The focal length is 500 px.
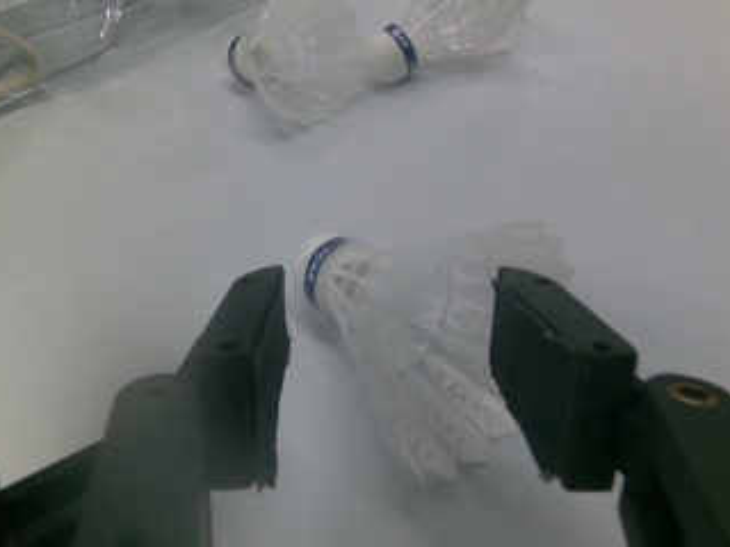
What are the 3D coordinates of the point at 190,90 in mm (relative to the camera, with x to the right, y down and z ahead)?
(-102, -107, 285)

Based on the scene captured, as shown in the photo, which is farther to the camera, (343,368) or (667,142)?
(667,142)

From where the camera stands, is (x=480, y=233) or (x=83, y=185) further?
(x=83, y=185)

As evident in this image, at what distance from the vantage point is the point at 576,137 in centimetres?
21.7

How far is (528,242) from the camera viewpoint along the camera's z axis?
0.582 ft

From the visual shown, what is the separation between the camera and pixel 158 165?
237 mm

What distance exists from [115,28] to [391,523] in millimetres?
390

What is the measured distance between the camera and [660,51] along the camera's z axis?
257 mm

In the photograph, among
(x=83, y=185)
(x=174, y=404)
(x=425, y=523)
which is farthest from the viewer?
(x=83, y=185)

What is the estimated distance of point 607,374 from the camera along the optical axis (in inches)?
2.75

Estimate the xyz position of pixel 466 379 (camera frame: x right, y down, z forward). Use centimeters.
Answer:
(2.6, 2.8, 13.0)

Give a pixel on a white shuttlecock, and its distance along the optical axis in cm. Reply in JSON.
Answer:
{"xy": [411, 308], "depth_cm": 13.9}

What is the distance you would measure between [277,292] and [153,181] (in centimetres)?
16.5

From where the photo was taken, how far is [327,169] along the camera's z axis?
220 millimetres

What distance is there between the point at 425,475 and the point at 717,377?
0.085 m

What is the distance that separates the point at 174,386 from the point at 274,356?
2.1 cm

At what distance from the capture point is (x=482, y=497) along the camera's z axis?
0.123 meters

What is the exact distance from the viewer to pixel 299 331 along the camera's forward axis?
163mm
